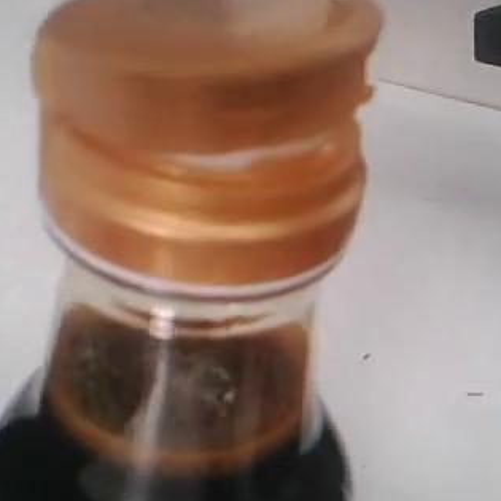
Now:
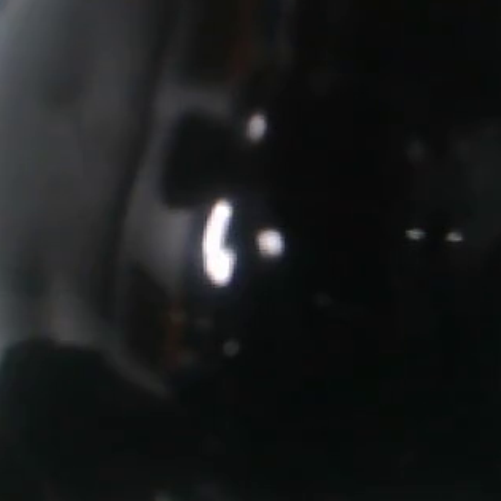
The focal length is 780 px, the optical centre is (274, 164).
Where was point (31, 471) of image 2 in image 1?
on the gripper
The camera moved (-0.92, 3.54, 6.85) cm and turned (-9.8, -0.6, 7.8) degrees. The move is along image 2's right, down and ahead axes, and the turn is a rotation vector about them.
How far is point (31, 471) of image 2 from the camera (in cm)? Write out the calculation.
In image 1: it moves with the camera, so can't triangulate
Depth ≈ 8.8 cm
